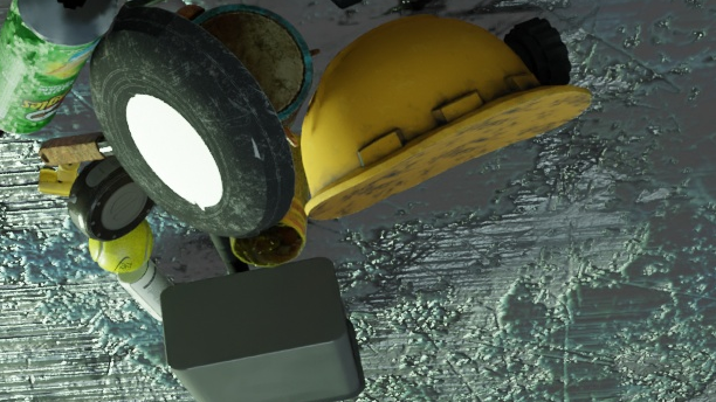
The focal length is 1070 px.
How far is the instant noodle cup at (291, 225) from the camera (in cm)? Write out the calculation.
Opposite edges: (298, 136), (237, 259)
Real size ≈ 13.2 cm
Size in the image = √((298 − 237)² + (259 − 136)²) = 137 px
Distance from the camera = focal length × real size / size in the image = 1070 × 13.2 / 137 = 103.1 cm
